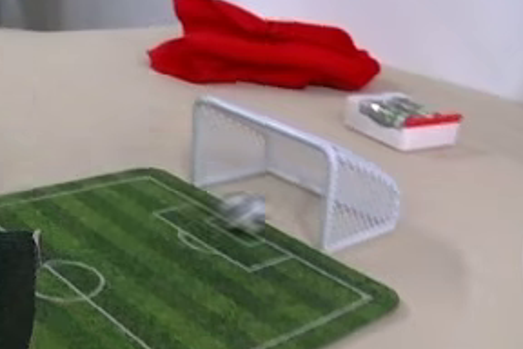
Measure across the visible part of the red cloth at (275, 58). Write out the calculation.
True span ≈ 18.8 cm
Edge pixels: (185, 33), (365, 83)
Span in pixels = √((365 − 185)² + (83 − 33)²) = 187 px
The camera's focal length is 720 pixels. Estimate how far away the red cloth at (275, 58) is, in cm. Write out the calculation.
Distance = focal length × true span / span in pixels = 720 × 18.8 / 187 = 72.4 cm
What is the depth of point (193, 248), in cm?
34.7
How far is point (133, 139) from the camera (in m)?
0.49
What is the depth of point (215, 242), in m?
0.36
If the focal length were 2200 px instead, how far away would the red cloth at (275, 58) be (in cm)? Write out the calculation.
Distance = focal length × true span / span in pixels = 2200 × 18.8 / 187 = 221.2 cm
